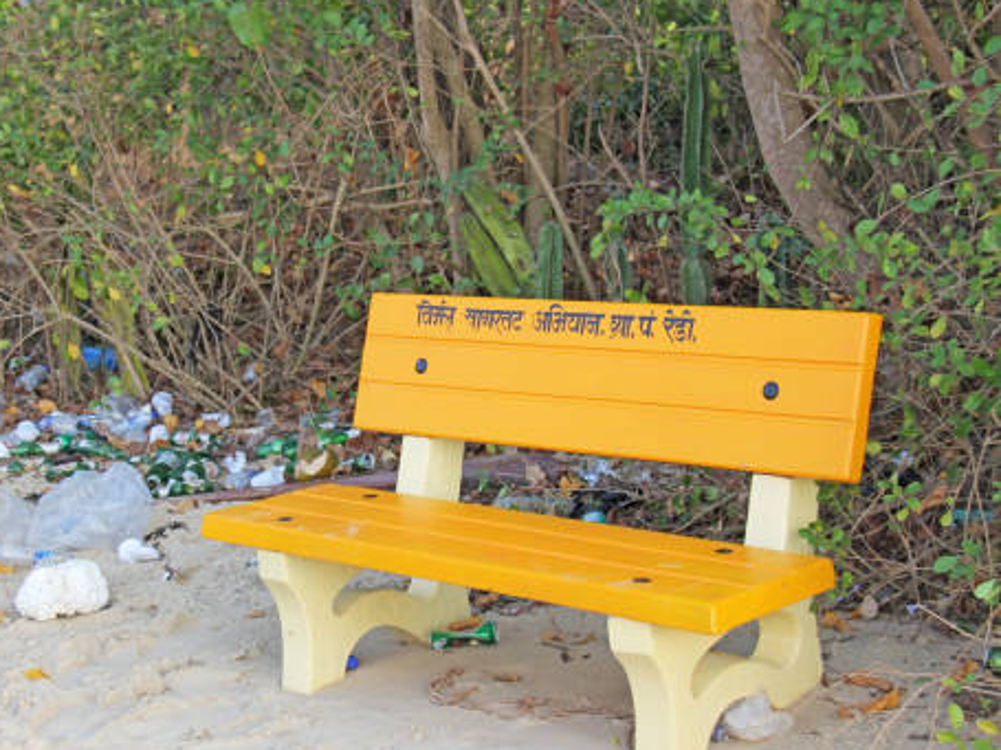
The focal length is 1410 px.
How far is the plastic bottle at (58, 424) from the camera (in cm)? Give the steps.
Edge pixels: (39, 420), (76, 429)
Physical size ≈ 17.4 cm
Size in the image = sqrt((76 - 39)^2 + (429 - 420)^2) = 38 px
Distance = focal length * physical size / size in the image = 1410 * 17.4 / 38 = 645.6 cm
